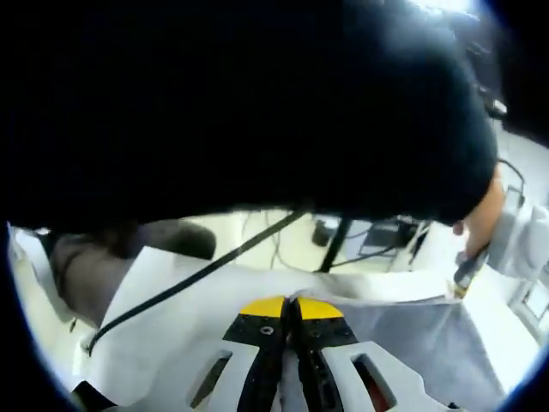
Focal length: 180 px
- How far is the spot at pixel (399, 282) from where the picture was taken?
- That's 31.1 centimeters.
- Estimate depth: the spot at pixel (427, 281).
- The spot at pixel (427, 281) sits about 35.1 centimeters away.
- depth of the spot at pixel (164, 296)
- It's about 13.4 centimeters away.
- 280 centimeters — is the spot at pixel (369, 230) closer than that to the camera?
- Yes.
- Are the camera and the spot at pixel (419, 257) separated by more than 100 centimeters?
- Yes.
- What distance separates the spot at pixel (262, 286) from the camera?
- Approximately 21.2 centimeters.
